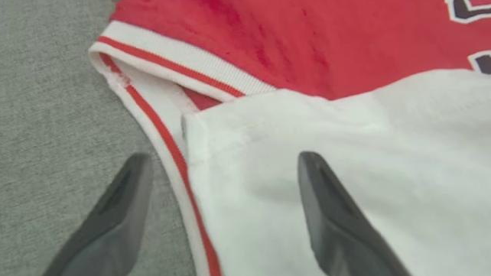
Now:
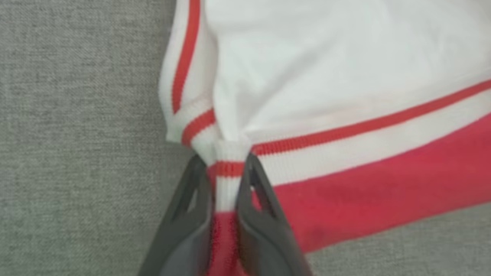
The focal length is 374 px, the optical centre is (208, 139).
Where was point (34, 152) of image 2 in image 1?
out of view
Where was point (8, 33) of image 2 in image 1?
out of view
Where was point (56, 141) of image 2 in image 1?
out of view
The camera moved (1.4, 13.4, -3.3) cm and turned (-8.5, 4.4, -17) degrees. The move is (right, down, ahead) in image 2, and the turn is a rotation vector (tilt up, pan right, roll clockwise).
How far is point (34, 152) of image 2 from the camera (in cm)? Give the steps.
Match in image 1: out of view, so can't triangulate
Depth by eye ≈ 13.1 cm
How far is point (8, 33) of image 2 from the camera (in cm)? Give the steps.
Match in image 1: out of view, so can't triangulate
Depth by eye ≈ 13.7 cm
